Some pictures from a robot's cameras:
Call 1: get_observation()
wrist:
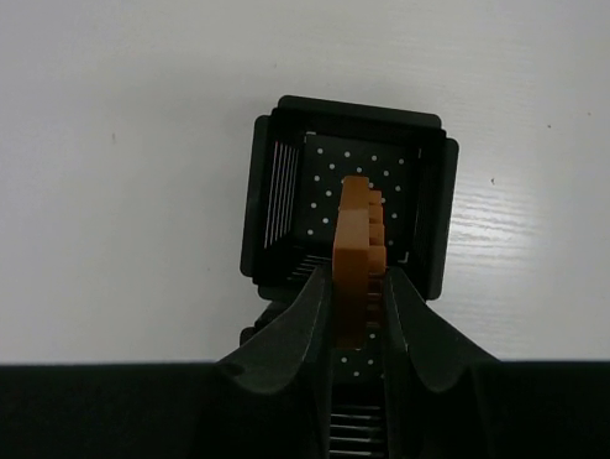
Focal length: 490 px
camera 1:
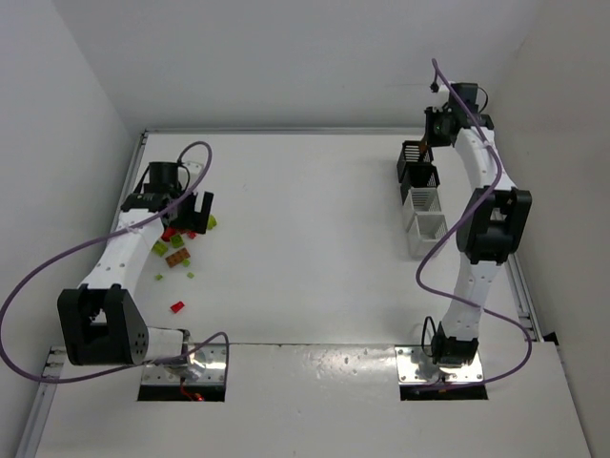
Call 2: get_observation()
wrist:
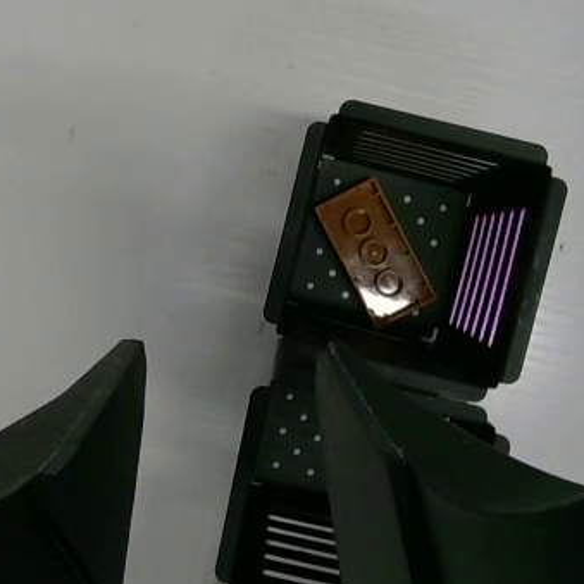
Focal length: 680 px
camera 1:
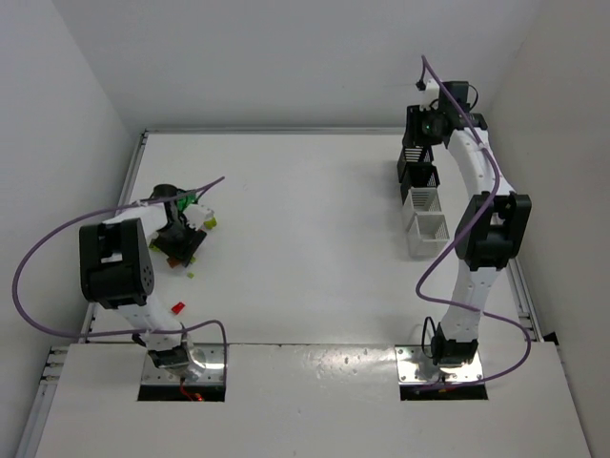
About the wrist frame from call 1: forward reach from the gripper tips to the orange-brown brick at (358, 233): 0.2 inches
